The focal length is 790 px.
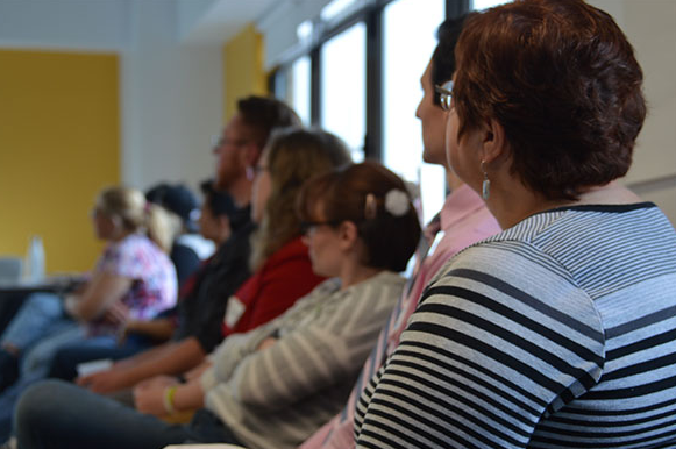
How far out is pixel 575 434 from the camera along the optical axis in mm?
824

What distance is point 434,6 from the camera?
3.69m

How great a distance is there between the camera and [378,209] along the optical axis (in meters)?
1.90

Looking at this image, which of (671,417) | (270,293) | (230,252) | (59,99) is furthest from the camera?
(59,99)

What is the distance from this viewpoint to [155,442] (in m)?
1.85

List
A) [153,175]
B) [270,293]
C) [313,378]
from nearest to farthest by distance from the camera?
[313,378] < [270,293] < [153,175]

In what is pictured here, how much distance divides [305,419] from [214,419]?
28 centimetres

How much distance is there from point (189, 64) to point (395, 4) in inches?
147

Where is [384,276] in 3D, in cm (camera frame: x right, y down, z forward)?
(11, 12, 182)

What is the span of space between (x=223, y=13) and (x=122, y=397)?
445 centimetres

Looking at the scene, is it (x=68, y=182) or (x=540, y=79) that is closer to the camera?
(x=540, y=79)

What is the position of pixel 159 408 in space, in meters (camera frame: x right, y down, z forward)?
(-0.52, 0.54, 2.28)

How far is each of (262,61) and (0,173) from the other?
3.77 meters

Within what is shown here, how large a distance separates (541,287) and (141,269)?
11.9 feet

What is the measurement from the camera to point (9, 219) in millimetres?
8661

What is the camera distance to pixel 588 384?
0.79 meters

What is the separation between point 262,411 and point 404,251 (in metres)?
0.51

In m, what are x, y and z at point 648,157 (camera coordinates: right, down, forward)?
(0.60, -0.13, 1.52)

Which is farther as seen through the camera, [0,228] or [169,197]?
[0,228]

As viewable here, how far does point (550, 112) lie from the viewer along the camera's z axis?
89cm

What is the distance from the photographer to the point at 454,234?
4.60ft

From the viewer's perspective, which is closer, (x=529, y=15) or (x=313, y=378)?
(x=529, y=15)

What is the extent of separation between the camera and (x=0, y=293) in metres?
5.90
